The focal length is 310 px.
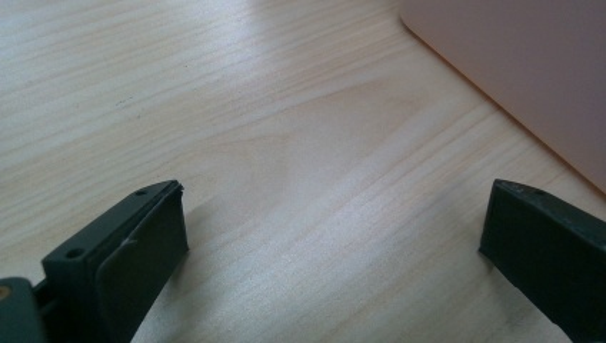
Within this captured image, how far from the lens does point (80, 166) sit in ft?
0.36

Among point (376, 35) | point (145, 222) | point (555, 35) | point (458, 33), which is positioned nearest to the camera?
point (145, 222)

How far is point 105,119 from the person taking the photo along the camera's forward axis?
11.8 centimetres

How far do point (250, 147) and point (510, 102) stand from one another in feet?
0.32

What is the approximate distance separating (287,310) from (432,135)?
0.08 meters

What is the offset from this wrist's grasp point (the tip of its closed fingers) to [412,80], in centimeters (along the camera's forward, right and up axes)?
(1.5, 3.6, 4.5)

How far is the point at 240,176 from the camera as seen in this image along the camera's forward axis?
0.11 m

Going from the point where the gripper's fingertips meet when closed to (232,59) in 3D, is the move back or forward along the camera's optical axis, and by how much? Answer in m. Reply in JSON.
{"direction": "forward", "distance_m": 0.020}

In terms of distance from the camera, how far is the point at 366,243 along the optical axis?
3.86 inches

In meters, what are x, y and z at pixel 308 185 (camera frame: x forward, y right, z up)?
(0.107, 0.002, -0.005)

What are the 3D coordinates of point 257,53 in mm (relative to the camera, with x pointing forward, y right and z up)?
(135, -20, 51)

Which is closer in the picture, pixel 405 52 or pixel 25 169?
pixel 25 169

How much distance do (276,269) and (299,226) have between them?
1.5 cm

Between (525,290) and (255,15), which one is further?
(255,15)

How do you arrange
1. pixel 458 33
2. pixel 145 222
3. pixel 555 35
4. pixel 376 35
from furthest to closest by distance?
1. pixel 376 35
2. pixel 458 33
3. pixel 555 35
4. pixel 145 222

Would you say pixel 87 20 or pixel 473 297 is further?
pixel 87 20

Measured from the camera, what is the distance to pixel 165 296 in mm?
90

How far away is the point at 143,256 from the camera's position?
0.07 m

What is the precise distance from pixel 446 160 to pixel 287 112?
0.202ft

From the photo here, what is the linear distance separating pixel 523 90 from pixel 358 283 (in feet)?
0.29

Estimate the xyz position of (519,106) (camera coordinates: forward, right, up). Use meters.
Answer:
(0.112, 0.079, 0.024)

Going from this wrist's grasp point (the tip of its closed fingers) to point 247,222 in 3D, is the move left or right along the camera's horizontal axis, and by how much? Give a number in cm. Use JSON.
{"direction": "left", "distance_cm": 2.8}

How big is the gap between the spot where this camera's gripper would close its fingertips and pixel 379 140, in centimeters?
2.7

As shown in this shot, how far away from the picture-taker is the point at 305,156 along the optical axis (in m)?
0.11

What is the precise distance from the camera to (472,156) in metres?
0.11

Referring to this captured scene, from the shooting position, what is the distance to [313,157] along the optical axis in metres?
0.11

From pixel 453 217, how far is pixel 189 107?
0.10 m
